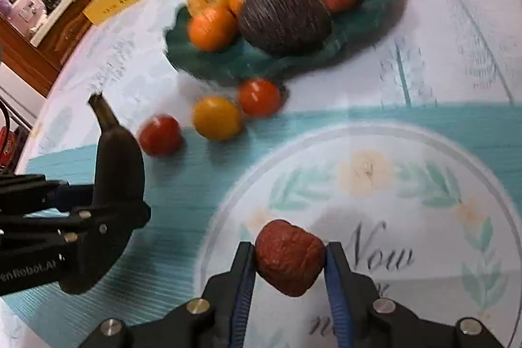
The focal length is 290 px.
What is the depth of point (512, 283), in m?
0.12
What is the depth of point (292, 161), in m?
0.19
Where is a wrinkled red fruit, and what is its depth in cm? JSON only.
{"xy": [288, 258], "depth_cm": 10.5}
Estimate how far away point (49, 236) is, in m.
0.10
